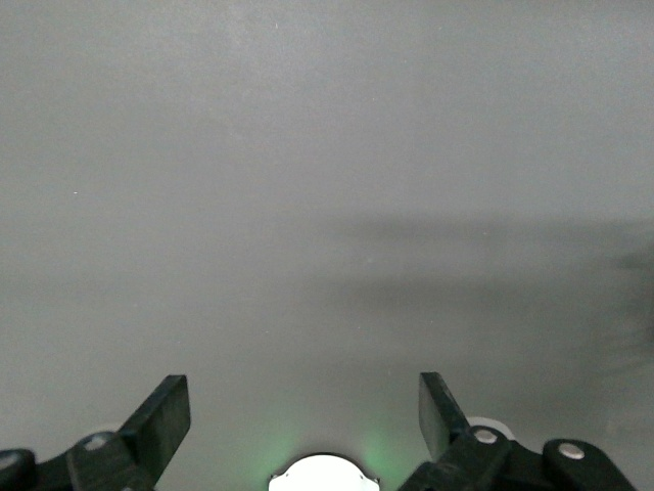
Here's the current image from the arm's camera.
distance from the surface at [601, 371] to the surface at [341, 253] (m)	0.44
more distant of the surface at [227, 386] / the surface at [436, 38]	surface at [227, 386]
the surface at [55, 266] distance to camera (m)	0.55
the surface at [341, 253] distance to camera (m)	0.54
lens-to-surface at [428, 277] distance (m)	0.55
